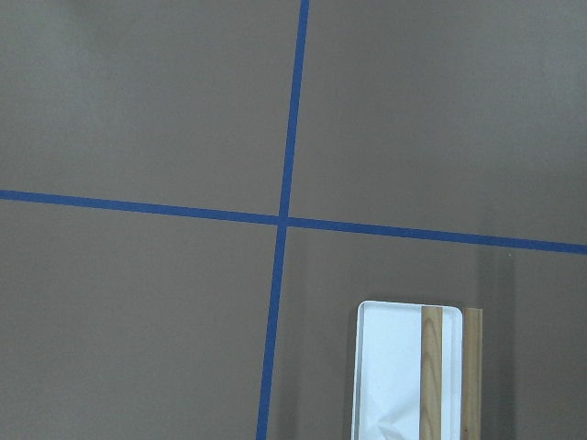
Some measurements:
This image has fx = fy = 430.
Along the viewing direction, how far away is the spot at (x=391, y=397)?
Maybe 17 inches.
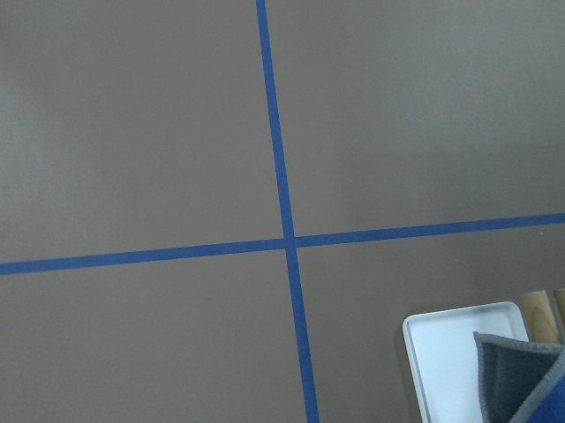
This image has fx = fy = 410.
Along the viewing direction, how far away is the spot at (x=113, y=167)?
Maybe 15 inches.
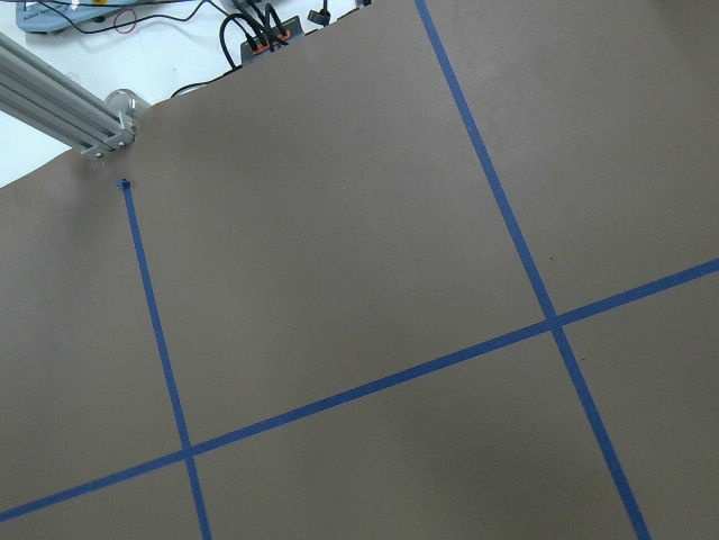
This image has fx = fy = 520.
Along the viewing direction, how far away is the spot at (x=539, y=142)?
Maybe 20 inches.
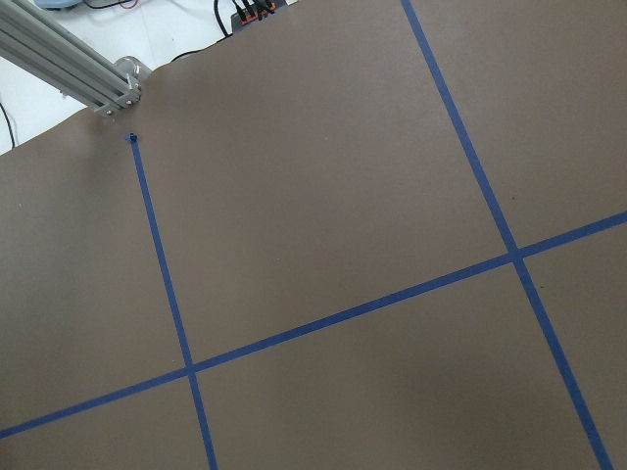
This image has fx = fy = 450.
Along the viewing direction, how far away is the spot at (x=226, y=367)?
Maybe 21 inches.
